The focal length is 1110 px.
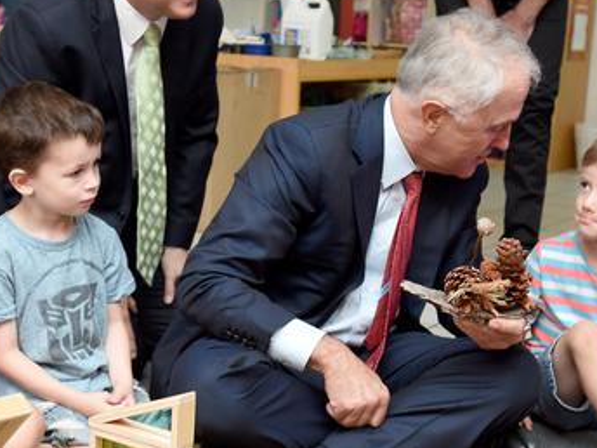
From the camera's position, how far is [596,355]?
187 centimetres

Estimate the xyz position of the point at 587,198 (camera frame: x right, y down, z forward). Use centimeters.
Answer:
(52, -5, 200)

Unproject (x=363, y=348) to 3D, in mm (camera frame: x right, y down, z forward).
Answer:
(106, 202, 1815)

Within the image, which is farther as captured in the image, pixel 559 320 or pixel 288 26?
pixel 288 26

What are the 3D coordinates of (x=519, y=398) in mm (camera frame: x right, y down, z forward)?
(340, 268, 1718)

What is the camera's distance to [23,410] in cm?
128

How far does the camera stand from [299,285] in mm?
1762

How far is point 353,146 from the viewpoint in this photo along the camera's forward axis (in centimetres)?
170

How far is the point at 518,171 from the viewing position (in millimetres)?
2973

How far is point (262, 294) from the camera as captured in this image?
1.68 metres

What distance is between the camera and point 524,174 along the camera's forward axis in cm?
297

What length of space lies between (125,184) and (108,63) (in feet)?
0.80

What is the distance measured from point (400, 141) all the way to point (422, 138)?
0.19ft

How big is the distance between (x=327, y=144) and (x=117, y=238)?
44 centimetres

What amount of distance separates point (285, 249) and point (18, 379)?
1.51ft

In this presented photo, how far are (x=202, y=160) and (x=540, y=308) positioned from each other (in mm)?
769

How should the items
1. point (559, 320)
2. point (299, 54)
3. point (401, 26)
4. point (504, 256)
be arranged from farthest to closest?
point (401, 26), point (299, 54), point (559, 320), point (504, 256)

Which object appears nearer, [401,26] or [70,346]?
[70,346]

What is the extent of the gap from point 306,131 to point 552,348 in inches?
24.8

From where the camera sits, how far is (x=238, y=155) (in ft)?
12.1

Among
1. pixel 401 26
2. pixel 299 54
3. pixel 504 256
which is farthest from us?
pixel 401 26

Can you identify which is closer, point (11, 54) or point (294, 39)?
point (11, 54)

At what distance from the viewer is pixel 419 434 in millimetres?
1676
